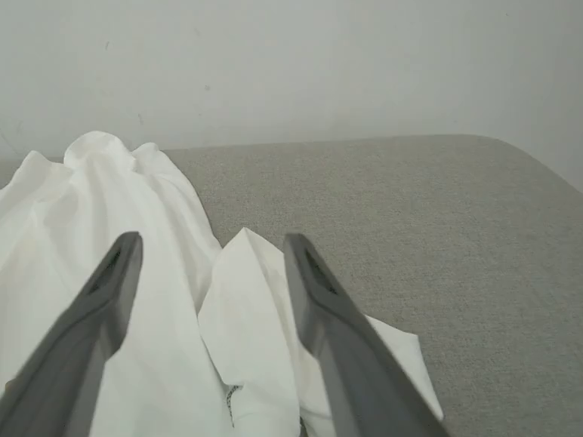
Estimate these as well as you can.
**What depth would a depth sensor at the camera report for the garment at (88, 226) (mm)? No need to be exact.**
Depth: 333 mm.

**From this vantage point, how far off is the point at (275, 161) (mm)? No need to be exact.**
The point at (275, 161) sits about 483 mm away.

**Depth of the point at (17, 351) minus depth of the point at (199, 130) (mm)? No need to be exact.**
-410 mm, approximately.

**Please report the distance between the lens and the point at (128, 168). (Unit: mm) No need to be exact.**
Maybe 416 mm.

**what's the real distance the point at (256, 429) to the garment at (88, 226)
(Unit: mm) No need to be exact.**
Roughly 241 mm in a straight line.

